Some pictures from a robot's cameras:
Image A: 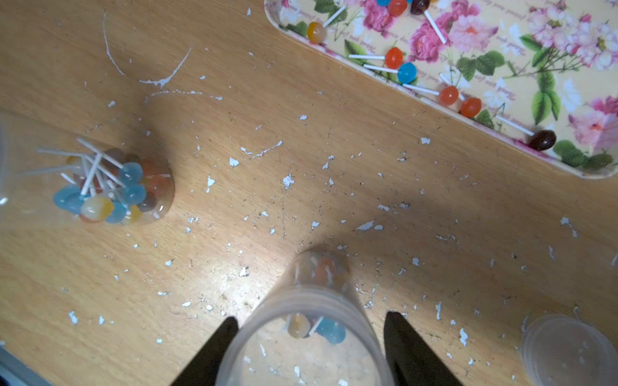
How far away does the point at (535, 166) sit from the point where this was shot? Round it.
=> approximately 18 cm
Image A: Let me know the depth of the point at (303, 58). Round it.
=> approximately 21 cm
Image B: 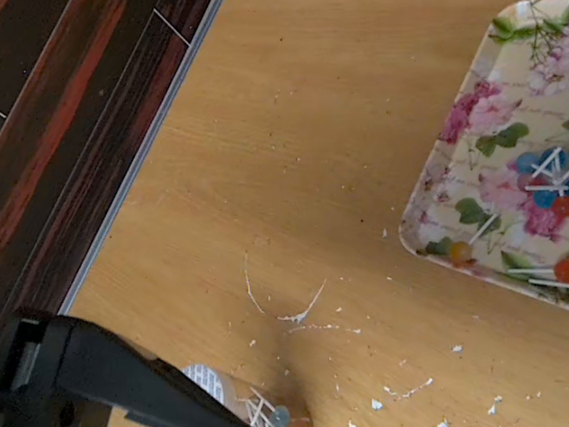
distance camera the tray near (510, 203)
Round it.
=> approximately 46 cm
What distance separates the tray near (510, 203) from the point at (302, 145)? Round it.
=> approximately 20 cm
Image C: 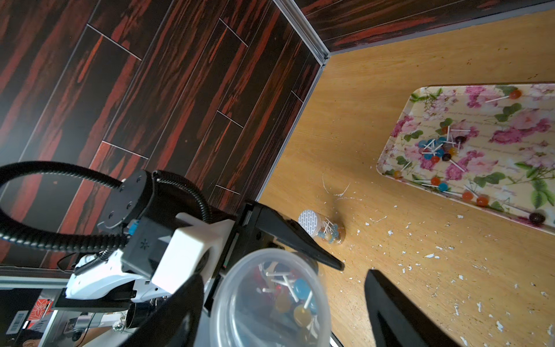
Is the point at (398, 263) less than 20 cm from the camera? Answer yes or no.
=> no
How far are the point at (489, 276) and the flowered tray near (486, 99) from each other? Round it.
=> approximately 29 cm
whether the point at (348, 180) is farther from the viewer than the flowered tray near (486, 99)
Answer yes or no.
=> yes
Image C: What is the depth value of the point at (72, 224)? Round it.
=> approximately 54 cm
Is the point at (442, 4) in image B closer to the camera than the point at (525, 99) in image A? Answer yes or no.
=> no
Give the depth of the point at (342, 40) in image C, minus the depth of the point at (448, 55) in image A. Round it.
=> 51 cm
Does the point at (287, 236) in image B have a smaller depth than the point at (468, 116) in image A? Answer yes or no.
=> no
